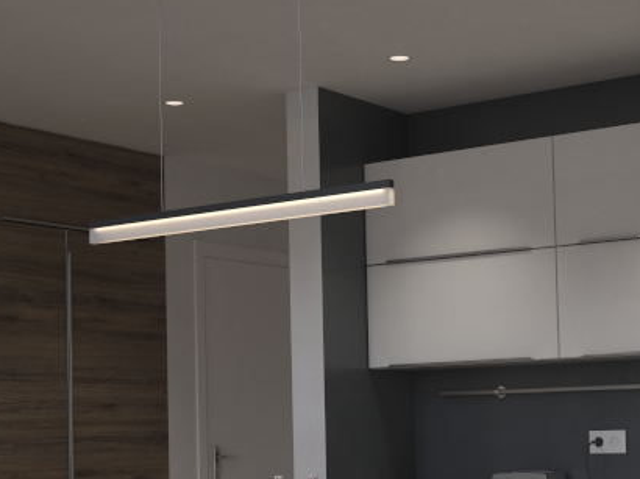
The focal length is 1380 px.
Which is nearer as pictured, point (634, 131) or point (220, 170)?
point (634, 131)

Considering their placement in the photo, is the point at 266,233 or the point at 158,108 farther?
the point at 266,233

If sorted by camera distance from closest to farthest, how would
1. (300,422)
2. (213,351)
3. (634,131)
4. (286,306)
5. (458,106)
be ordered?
(634,131)
(300,422)
(458,106)
(213,351)
(286,306)

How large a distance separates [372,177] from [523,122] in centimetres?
62

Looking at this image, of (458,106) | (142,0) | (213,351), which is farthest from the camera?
(213,351)

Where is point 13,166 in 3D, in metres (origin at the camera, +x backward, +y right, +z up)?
(-5.80, -1.24, 0.29)

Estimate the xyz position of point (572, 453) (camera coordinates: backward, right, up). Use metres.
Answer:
(-5.10, 0.94, -0.80)

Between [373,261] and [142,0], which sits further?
[373,261]

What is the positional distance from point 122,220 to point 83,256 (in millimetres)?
2308

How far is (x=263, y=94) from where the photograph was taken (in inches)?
211

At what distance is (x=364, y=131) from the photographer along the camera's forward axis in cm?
545

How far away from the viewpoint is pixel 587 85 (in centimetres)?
522

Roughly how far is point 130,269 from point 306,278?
1.34m

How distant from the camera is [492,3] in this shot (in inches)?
167

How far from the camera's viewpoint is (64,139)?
6043mm

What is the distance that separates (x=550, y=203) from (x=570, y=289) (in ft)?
1.05

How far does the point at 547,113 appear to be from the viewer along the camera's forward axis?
5.31 meters

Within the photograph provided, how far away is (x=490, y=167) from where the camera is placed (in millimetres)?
5068

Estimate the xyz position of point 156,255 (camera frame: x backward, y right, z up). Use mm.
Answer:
(-6410, -739, -76)

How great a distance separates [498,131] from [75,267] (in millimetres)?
1910

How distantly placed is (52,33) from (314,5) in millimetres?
880

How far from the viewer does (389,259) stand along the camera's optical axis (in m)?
5.30

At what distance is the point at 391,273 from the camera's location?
209 inches
